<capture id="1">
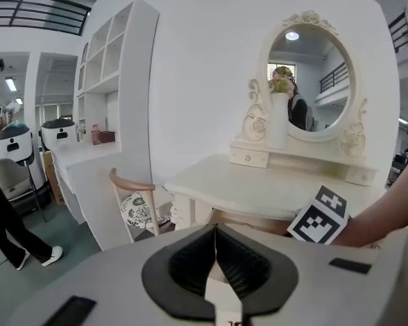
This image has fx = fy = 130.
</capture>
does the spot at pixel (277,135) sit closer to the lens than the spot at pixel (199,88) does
yes
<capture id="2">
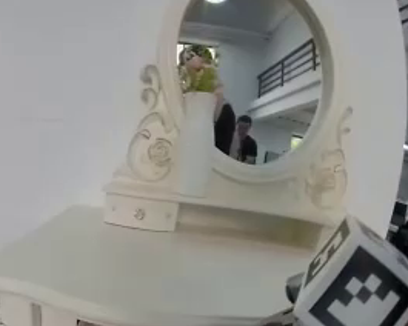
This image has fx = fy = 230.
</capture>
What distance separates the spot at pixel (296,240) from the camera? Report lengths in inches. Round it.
around 27 inches
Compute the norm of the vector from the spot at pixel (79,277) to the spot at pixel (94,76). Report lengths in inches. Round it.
around 22 inches
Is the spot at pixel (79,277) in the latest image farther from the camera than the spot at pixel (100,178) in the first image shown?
no
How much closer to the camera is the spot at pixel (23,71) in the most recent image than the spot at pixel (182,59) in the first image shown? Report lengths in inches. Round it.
5 inches
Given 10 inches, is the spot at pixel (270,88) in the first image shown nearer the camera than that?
no
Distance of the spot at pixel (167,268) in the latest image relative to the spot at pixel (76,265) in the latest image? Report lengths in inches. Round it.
around 6 inches
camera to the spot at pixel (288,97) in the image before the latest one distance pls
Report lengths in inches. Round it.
around 17 inches
